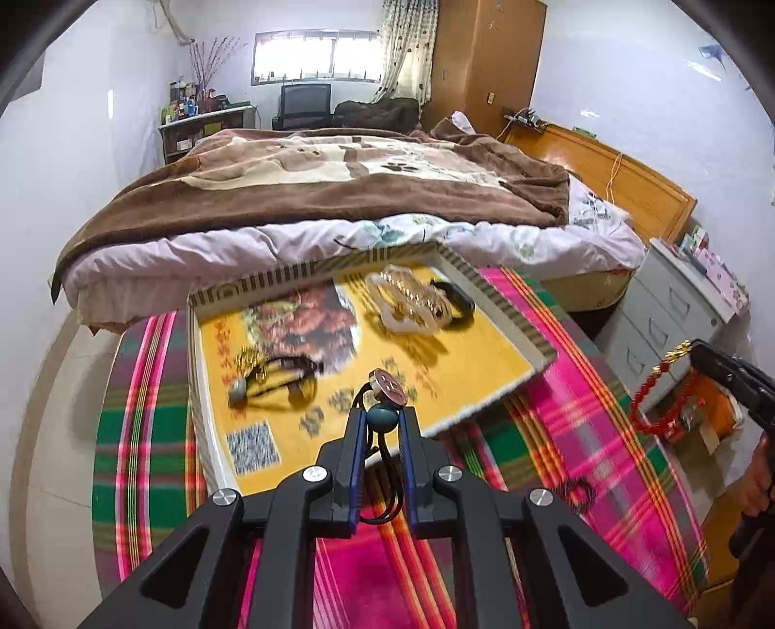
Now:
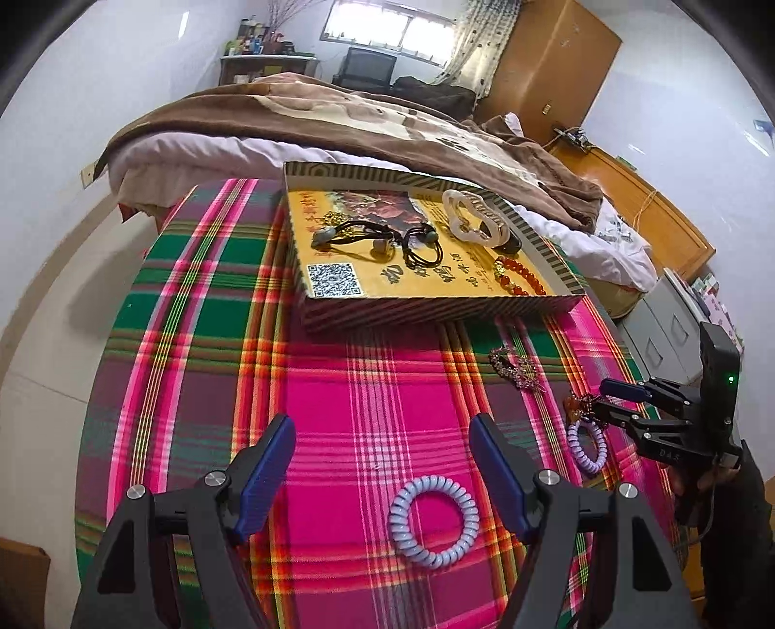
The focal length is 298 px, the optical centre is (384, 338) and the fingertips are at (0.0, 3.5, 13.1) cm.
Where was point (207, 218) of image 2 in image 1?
[134, 383]
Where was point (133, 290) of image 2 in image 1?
[95, 480]
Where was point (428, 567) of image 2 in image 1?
out of view
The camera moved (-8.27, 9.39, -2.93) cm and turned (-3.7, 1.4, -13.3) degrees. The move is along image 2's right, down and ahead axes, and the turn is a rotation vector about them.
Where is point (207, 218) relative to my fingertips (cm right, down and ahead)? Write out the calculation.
In image 1: (134, 383)
Lens distortion: too large to triangulate
Estimated depth: about 24.5 cm
Right of the camera: about -17.9 cm
Down from the camera: about -12.2 cm
Offset = (right, down, depth) - fingertips = (-17.9, -12.2, 24.5) - (0.0, 3.5, 13.1) = (-17.9, -15.7, 11.4) cm
Would closing now pinch that exact spot? no
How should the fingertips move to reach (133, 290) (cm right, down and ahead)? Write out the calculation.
In image 1: (95, 480)
Lens distortion: too large to triangulate
Estimated depth: about 17.2 cm
Right of the camera: about -19.9 cm
Down from the camera: about -3.8 cm
Offset = (right, down, depth) - fingertips = (-19.9, -3.8, 17.2) - (0.0, 3.5, 13.1) = (-19.9, -7.3, 4.1) cm
Would closing now pinch that exact spot? no
